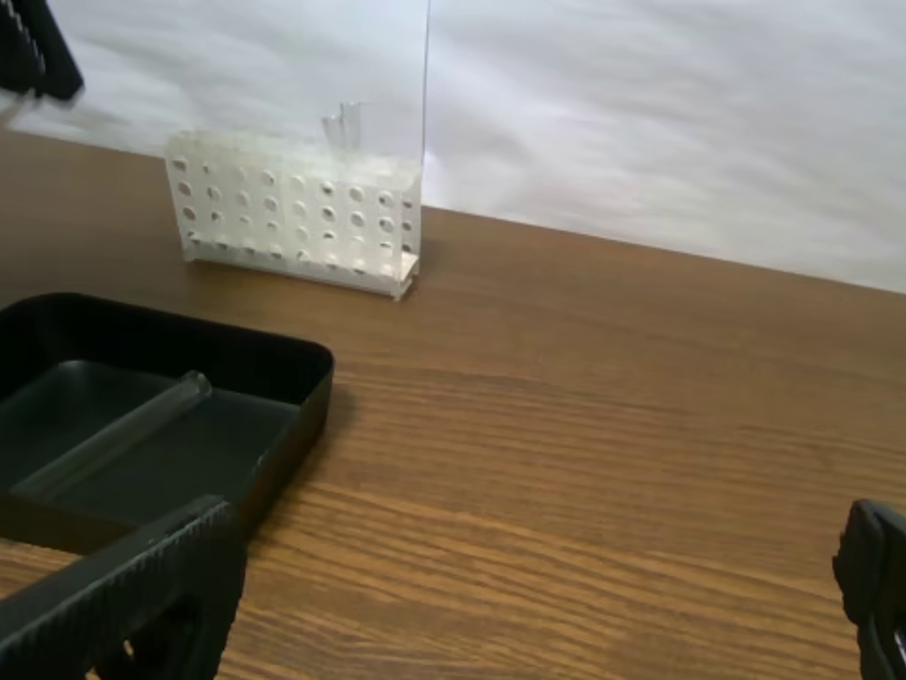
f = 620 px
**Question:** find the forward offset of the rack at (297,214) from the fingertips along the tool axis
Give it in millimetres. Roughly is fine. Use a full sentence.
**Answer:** Looking down the gripper's axis, the fingertips are behind the rack at (297,214) by 382 mm.

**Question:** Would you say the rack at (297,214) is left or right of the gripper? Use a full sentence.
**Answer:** The side of the gripper that the rack at (297,214) is on is the left.

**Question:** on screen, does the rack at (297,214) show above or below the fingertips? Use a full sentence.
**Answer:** In the frame, the rack at (297,214) is above the fingertips.

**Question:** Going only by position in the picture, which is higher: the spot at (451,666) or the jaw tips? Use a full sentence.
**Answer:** In the picture, the jaw tips appear higher than the spot at (451,666).

